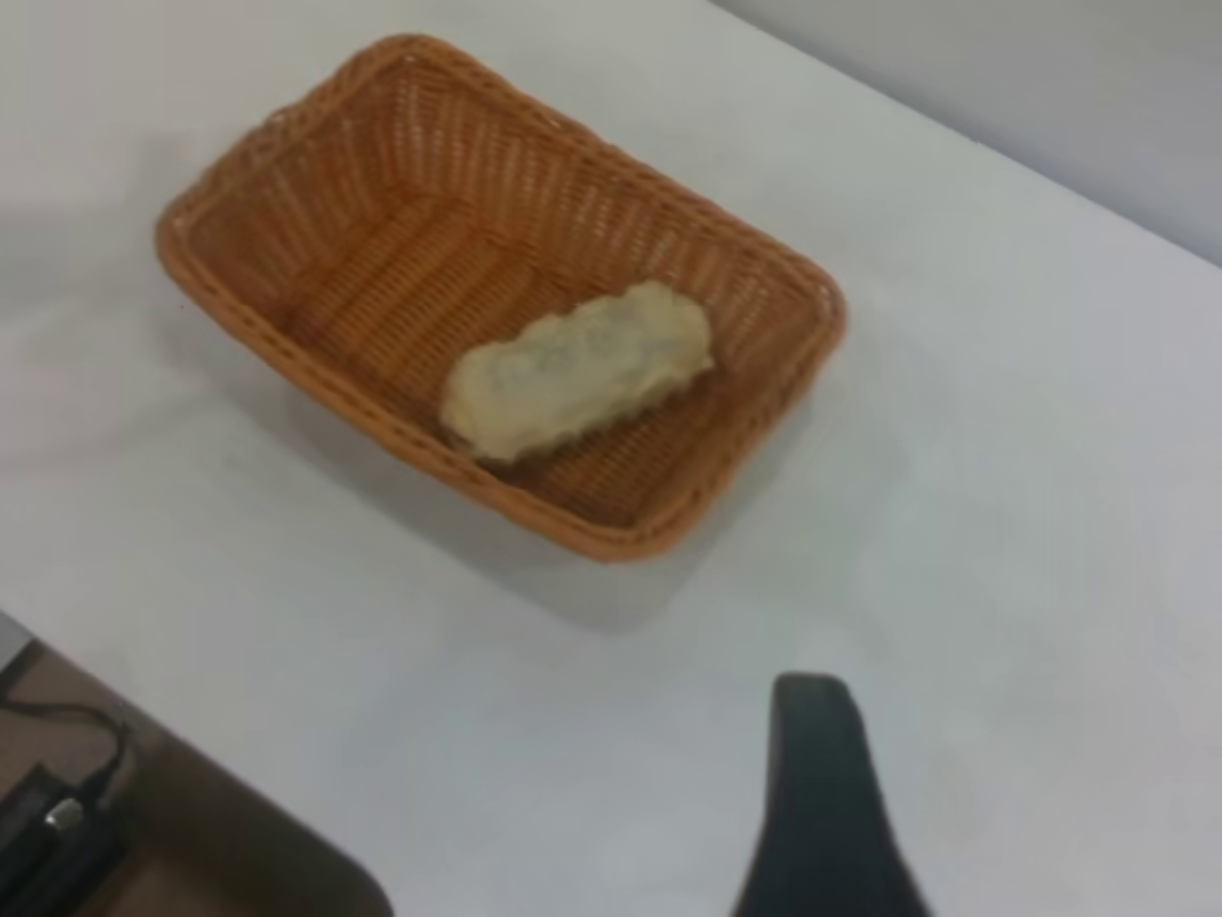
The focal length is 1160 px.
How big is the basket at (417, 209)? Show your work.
Actual size ≈ 28.2 cm
Edges: (242, 142), (751, 448)
Size in pixels = √((751 − 242)² + (448 − 142)²) = 594 px
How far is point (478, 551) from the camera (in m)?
0.57
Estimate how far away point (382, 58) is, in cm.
59.6
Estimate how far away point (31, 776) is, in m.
1.20
